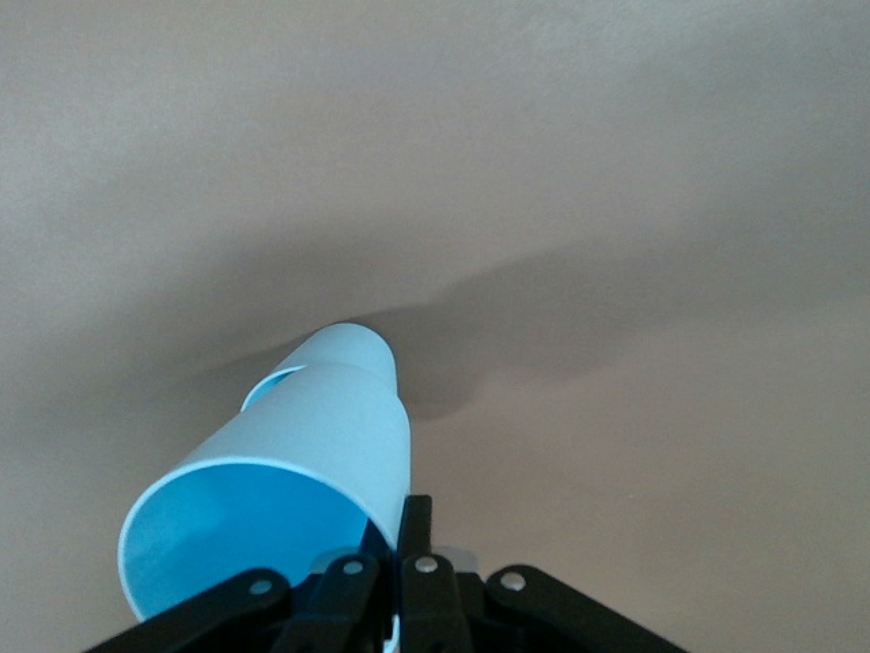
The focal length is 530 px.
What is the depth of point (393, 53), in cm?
25.8
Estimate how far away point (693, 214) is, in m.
0.28
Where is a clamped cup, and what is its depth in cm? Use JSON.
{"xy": [280, 512], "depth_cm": 19.5}
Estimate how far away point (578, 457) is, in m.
0.34
